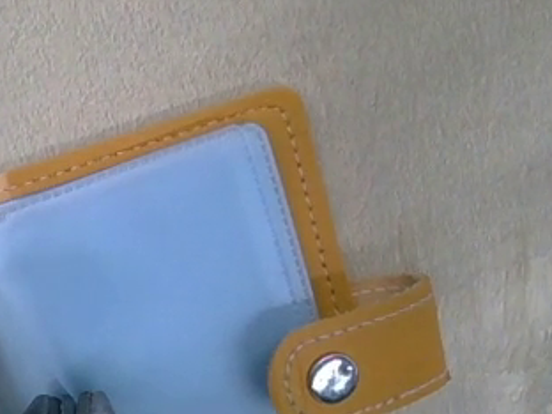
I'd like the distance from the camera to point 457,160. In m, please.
0.170 meters

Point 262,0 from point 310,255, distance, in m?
0.051 meters

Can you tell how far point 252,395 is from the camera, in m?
0.156 meters

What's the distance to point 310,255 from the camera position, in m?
0.160 meters

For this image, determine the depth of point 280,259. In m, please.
0.157 meters

